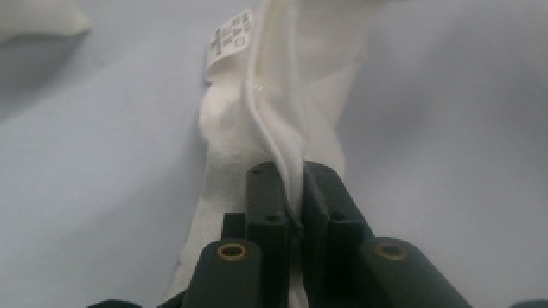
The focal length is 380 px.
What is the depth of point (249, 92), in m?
0.110
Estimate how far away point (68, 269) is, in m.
0.093
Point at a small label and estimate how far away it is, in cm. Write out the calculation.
Pixel: (229, 35)
Edges: (207, 51), (254, 24)
Span in pixels = sqrt((254 - 207)**2 + (51 - 24)**2) = 54 px
Real span ~ 2.0 cm
Depth = focal length * real span / span in pixels = 380 * 2.0 / 54 = 14.1 cm
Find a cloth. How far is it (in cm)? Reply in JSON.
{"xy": [289, 111], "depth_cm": 11.3}
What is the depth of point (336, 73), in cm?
15.0
